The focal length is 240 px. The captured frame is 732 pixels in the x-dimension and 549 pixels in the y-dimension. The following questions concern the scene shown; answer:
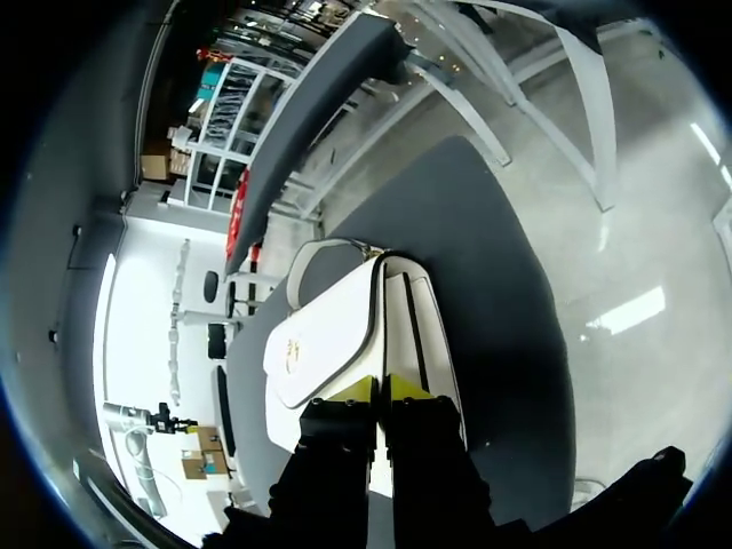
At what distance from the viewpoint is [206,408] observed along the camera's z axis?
7.106ft

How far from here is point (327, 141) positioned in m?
2.341

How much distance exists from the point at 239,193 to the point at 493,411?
1573 mm

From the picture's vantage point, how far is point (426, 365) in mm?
133

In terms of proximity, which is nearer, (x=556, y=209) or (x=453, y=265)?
(x=453, y=265)

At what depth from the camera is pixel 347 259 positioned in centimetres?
24.9

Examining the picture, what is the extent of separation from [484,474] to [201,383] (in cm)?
337.6

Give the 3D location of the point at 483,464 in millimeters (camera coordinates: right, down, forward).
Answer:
(63, 110, 107)

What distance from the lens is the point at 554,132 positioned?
0.646 m

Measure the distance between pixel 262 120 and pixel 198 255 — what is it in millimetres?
2162

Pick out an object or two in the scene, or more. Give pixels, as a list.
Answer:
- bag (343, 332)

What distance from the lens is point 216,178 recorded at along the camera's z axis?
253.9cm

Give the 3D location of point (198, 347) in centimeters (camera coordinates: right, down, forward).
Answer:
(-235.2, 82.2, 243.3)

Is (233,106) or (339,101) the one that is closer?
(339,101)

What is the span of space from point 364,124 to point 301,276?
6.590ft

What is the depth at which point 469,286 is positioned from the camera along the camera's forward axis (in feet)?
0.465

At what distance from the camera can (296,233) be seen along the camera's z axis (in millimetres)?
2432

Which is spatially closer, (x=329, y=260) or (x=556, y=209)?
(x=329, y=260)
